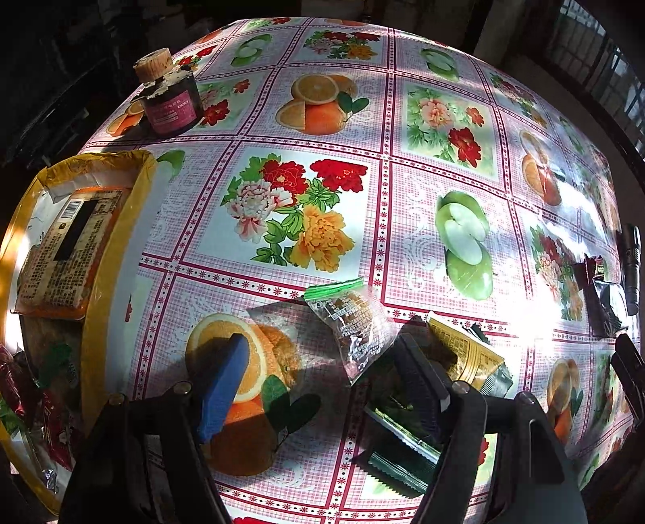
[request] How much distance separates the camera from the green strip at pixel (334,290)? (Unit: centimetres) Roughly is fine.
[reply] 12 cm.
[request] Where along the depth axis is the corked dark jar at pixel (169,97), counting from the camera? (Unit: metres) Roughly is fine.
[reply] 0.15 m.
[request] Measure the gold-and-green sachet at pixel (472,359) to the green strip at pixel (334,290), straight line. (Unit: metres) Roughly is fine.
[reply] 0.08 m.
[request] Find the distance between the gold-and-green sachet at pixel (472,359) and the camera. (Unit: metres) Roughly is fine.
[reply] 0.10 m.
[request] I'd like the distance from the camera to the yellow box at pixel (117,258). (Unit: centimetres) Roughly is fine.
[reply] 11 cm.
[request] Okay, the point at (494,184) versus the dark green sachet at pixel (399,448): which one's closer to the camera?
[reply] The dark green sachet at pixel (399,448).
